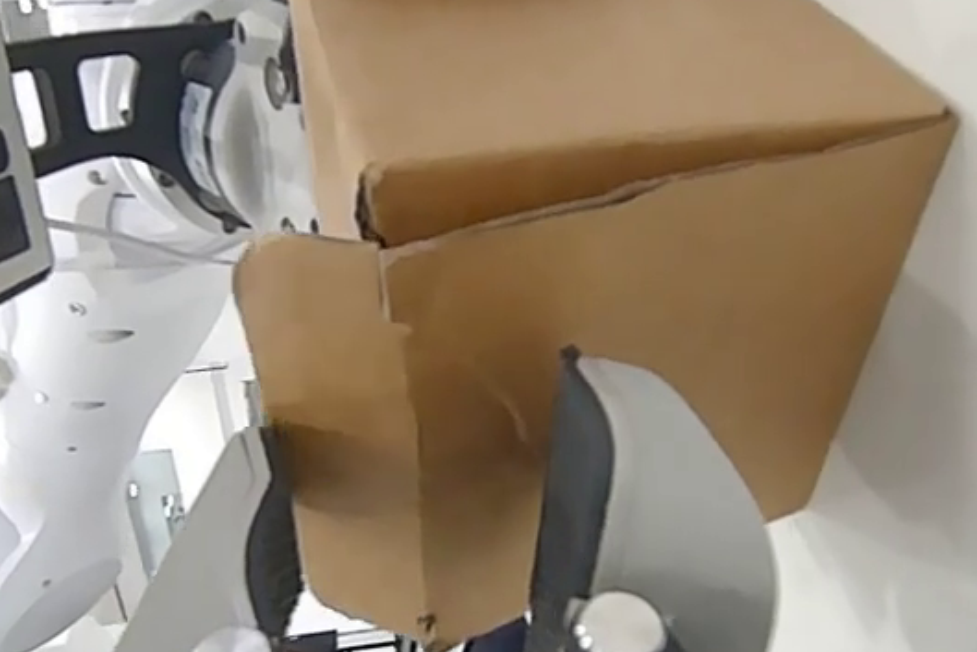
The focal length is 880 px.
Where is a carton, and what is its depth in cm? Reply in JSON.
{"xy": [632, 148], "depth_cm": 10.5}
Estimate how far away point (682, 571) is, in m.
0.09
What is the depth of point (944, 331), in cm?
11.7
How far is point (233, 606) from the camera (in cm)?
9.5
